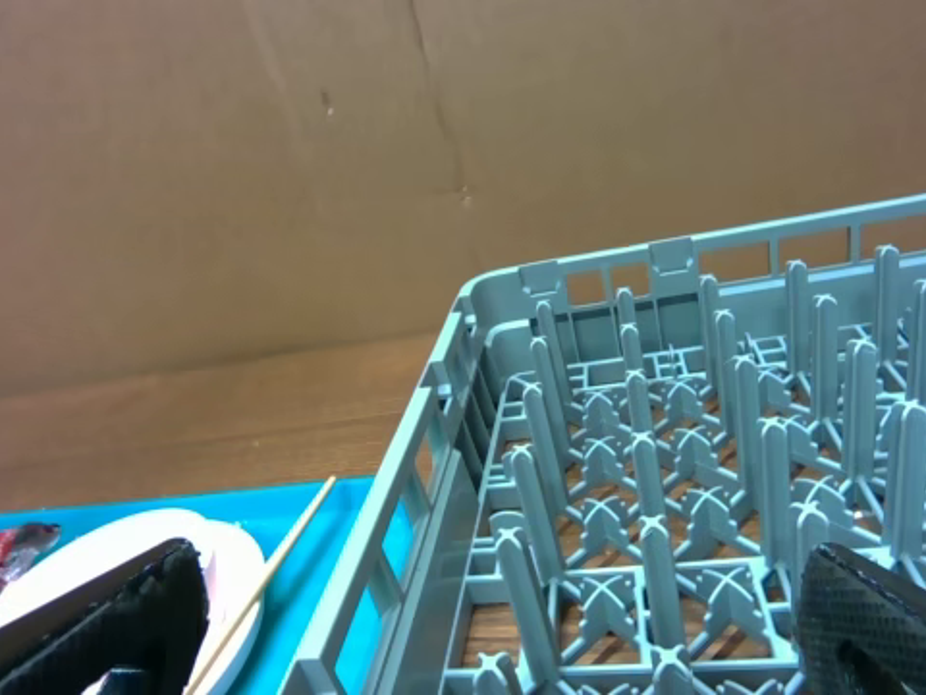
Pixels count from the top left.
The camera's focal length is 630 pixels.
If you guide a person sharing the camera's view toward the grey dish rack @ x=863, y=402 by clock directions, with 12 straight ahead, is it closer to 3 o'clock or 9 o'clock?
A. 9 o'clock B. 3 o'clock
B.
Which word, right or left, makes 'the chopstick @ x=305, y=518 is not to the ___ of the gripper' true from the camera's view?
A. right B. left
A.
